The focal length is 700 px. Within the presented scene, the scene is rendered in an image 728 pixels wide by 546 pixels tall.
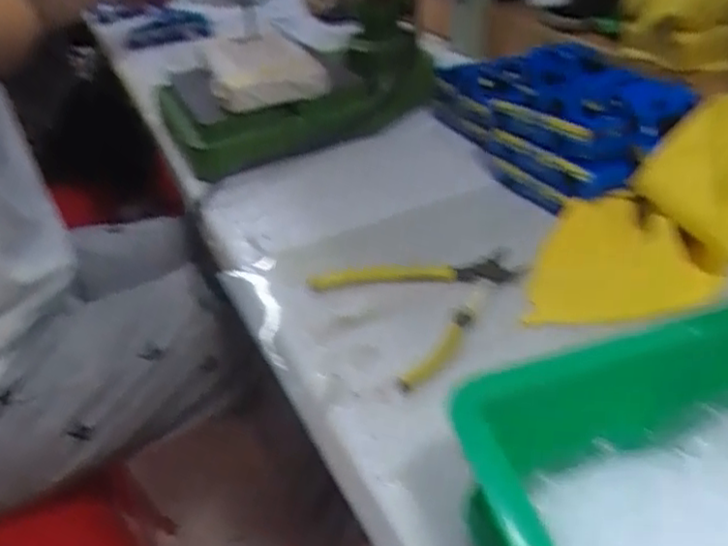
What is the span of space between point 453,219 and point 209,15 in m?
0.70

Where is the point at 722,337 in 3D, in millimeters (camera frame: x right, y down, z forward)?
(170, 31, 322)

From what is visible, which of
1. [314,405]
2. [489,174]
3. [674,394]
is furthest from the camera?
[489,174]

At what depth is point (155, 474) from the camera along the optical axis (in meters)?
1.23

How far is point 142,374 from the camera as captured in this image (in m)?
0.69

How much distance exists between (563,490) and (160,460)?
3.430 ft

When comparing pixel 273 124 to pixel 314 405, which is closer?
pixel 314 405

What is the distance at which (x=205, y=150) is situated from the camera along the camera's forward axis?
0.68 metres

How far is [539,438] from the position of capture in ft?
1.00

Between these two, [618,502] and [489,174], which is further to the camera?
[489,174]

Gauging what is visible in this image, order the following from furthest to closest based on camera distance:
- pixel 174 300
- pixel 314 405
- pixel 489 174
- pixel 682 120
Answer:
1. pixel 174 300
2. pixel 489 174
3. pixel 682 120
4. pixel 314 405

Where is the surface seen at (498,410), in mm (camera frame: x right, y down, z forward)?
(57, 59, 294)

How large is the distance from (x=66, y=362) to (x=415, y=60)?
0.46 metres

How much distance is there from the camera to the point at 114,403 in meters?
0.68

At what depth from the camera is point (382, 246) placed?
592 millimetres

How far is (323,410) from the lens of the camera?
421mm

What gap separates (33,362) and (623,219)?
530mm

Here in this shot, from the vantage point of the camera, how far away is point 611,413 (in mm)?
310

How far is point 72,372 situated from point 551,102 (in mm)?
489

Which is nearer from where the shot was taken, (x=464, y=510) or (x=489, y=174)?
(x=464, y=510)

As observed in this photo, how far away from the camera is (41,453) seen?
671 millimetres

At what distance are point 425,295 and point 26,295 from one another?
0.38 metres

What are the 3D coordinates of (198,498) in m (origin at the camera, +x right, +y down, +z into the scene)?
(-0.284, 0.389, 1.220)
